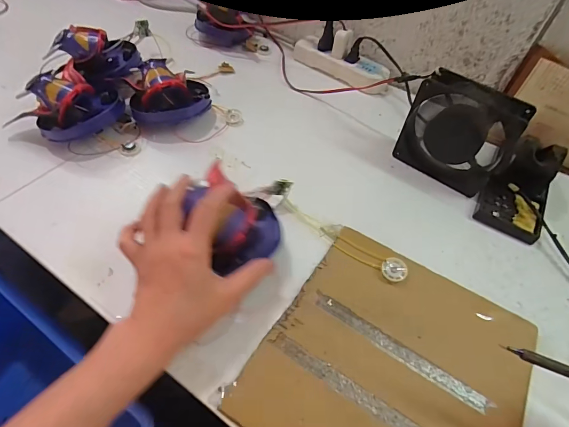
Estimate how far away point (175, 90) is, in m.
0.455
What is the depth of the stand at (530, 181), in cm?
41.6
